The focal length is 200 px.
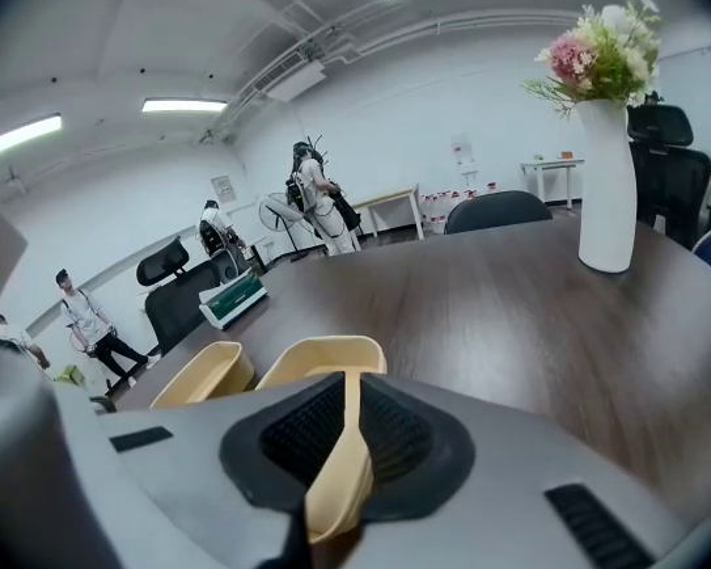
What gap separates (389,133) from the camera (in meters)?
2.456

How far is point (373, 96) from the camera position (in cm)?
223.9

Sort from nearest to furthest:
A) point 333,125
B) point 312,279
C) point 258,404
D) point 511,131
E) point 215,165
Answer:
point 258,404 < point 312,279 < point 511,131 < point 333,125 < point 215,165

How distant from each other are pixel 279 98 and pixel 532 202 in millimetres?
3693

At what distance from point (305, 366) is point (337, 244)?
5.645 feet

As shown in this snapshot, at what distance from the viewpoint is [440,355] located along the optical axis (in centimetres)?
19.8

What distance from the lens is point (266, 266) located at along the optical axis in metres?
3.999

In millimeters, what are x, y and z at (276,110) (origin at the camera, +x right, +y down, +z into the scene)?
(-1469, -3206, 2785)

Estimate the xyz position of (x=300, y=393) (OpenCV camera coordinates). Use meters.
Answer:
(-0.024, 0.048, 0.080)

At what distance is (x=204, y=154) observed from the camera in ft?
9.182

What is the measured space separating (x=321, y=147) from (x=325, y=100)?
80.3 centimetres

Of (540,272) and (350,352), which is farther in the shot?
(540,272)

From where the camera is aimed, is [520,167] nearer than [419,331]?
No

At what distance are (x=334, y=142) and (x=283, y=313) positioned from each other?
3405 mm

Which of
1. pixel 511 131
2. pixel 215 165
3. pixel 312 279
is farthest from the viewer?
pixel 215 165

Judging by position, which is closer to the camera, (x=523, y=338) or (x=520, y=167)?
(x=523, y=338)

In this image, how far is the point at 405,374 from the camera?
0.195m

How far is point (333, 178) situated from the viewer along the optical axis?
3138 mm

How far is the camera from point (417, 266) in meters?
0.388

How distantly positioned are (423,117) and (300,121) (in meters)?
2.091

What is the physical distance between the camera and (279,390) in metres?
0.082

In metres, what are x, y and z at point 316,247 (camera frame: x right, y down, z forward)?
(-0.792, -0.747, 3.889)

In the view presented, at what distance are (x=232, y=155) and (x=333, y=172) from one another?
2.386 m
